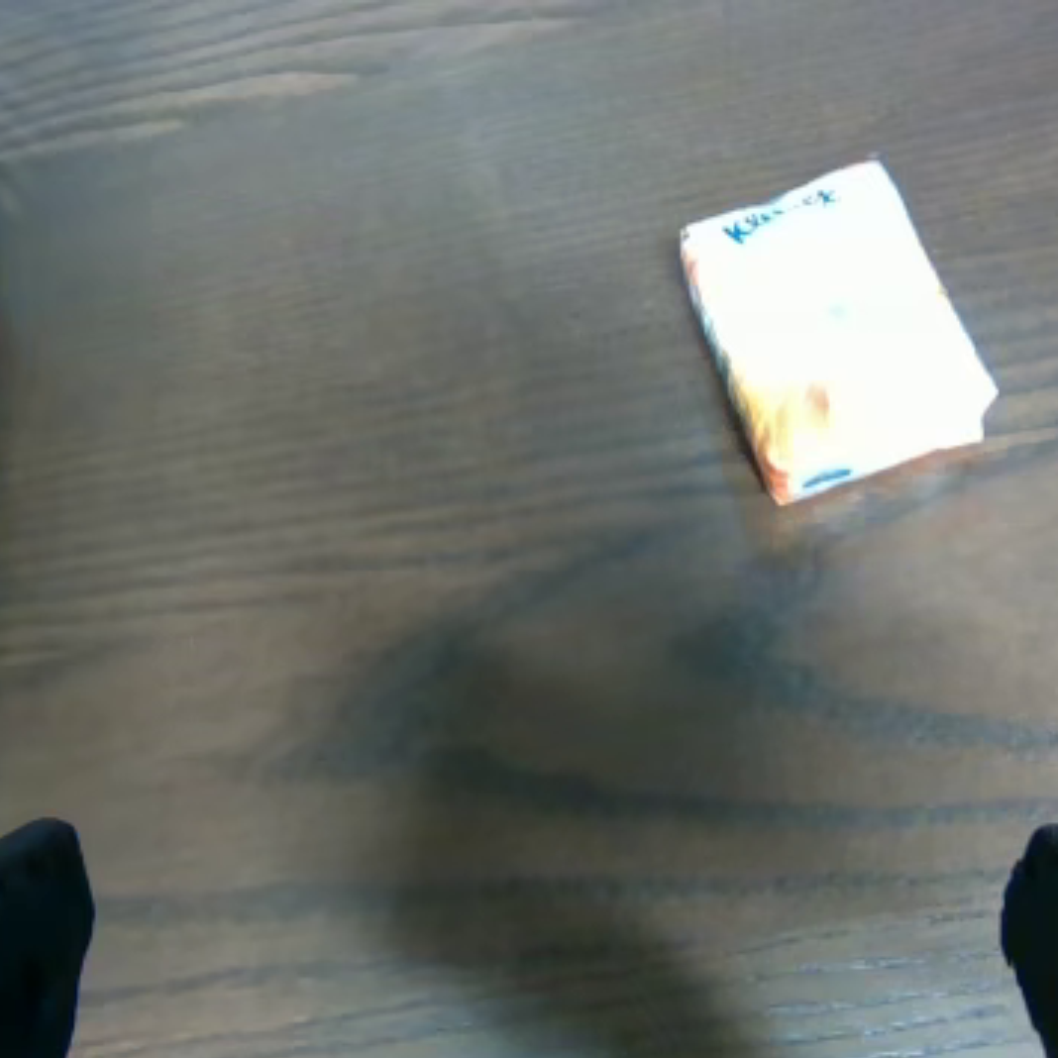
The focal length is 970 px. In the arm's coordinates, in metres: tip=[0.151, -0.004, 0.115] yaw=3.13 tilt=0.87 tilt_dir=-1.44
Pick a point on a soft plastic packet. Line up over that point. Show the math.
Soft plastic packet: pixel (866, 390)
Spot straight below the gripper: (629, 916)
Offset right in the picture ≈ 0.060 m
Offset up in the picture ≈ 0.114 m
Picture right, in the arm's axes = (cos(yaw), sin(yaw)) = (cos(3.13), sin(3.13)) = (-1.000, 0.012)
Picture up, in the arm's axes = (-sin(yaw), cos(yaw)) = (-0.012, -1.000)
Move = offset right · picture right + offset up · picture up = 0.060 · (-1.000, 0.012) + 0.114 · (-0.012, -1.000) = (-0.061, -0.113) m
Target = tip + move = (0.151, -0.004) + (-0.061, -0.113) = (0.090, -0.117) m
Distance to move = √((-0.061)² + (-0.113)²) = 0.128 m
Lined up before the move (within 0.02 m)? 0.128 ≥ 0.02, so no
